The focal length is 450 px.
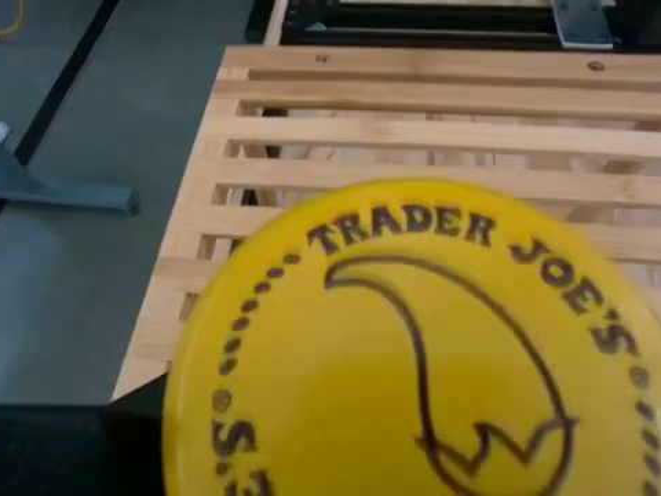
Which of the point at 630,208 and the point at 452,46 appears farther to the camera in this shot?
the point at 452,46

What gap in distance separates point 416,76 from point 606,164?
10.4cm

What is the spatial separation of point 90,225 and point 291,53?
1.53m

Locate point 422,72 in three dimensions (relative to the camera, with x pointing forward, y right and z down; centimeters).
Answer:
(24.0, 4.9, -9.4)

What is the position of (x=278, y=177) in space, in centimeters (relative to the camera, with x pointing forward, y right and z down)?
(20.4, -2.4, -3.2)

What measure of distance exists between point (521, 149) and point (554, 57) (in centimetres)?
7.3

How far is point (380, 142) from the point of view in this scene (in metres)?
0.21

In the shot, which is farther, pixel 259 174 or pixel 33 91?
pixel 33 91

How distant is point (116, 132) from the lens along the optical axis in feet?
5.90

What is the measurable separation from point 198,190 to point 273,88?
7.5cm

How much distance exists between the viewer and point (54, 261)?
1.47 metres

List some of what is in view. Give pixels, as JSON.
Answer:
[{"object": "yellow-lidded jar", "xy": [439, 350]}]

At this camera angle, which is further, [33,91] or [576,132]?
[33,91]

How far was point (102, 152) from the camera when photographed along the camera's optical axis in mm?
1742

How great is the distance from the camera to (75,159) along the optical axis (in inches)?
68.10

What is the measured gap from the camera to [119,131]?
1803mm

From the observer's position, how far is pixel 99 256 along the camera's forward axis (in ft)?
4.82

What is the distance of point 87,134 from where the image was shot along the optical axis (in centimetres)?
180.8
